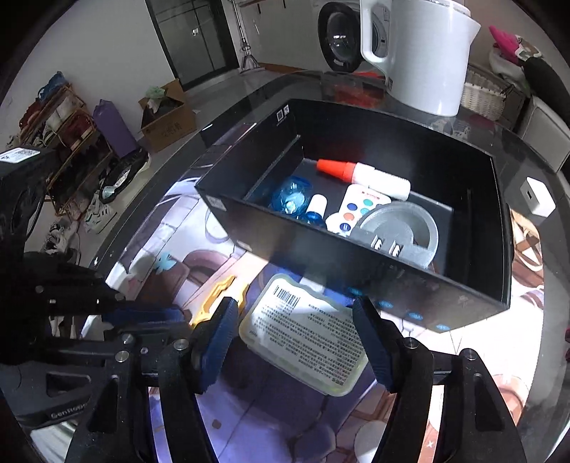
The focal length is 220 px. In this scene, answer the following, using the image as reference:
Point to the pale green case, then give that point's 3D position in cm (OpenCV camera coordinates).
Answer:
(306, 334), at (0.7, 5.2, 12.1)

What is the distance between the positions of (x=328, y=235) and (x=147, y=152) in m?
0.84

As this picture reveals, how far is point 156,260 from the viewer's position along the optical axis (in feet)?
0.60

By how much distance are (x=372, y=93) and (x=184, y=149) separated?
33.8 cm

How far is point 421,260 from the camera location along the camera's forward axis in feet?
0.34

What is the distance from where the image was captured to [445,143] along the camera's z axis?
117 mm

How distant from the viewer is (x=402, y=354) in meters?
0.07

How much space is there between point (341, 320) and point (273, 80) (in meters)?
0.51

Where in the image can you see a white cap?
[315, 209]

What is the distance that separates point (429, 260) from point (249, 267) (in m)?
0.13

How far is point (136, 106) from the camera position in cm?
102.5

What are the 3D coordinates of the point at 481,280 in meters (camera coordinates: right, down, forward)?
(0.106, 0.019, 0.090)

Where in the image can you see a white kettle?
[417, 53]

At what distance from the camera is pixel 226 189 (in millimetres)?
138

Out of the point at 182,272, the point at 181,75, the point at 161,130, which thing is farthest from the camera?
the point at 181,75

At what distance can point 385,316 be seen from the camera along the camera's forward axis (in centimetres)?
13.6

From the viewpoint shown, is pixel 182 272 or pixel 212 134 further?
pixel 212 134

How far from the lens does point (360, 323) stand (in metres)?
0.10

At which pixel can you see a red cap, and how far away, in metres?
(337, 169), 0.180 metres

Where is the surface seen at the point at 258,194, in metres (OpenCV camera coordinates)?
(-0.030, -0.042, 0.169)

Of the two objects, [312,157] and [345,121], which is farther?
[312,157]
